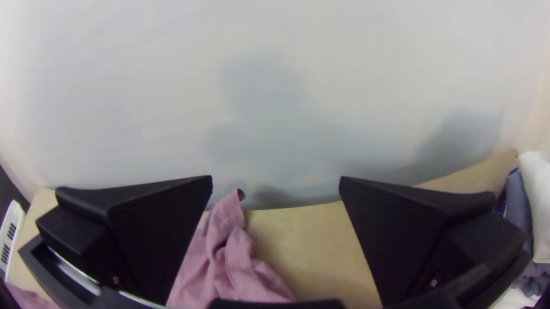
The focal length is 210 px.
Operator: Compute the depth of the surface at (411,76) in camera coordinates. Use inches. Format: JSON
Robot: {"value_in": 7.3}
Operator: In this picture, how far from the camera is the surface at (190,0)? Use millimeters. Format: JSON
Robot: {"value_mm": 129}
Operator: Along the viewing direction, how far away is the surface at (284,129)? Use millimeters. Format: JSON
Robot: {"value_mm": 224}
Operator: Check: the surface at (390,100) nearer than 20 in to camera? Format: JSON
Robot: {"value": true}
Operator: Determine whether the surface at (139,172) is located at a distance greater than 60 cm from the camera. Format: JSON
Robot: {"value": false}
